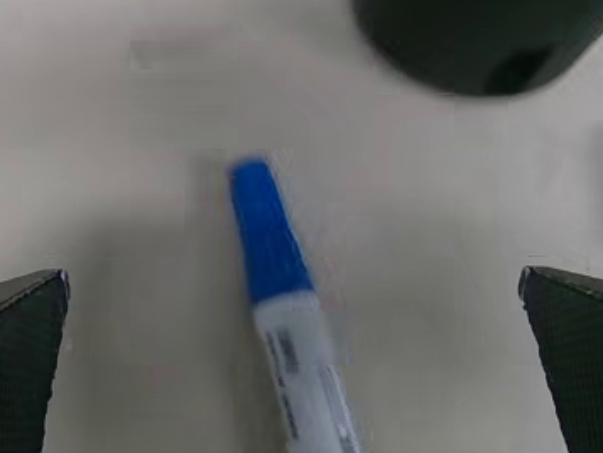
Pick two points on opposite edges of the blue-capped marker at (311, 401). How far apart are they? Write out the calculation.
Real size ~ 1.3 cm
Edge pixels: (280, 410), (345, 392)
Size in pixels = sqrt((345 - 280)**2 + (410 - 392)**2) = 67 px
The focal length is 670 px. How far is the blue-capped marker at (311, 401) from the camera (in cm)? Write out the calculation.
Distance from the camera = focal length * real size / size in pixels = 670 * 1.3 / 67 = 13.0 cm
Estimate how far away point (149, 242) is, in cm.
15.0
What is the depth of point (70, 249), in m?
0.148
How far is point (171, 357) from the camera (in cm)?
14.0
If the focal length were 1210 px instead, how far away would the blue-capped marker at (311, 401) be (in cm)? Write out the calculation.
Distance from the camera = focal length * real size / size in pixels = 1210 * 1.3 / 67 = 23.5 cm
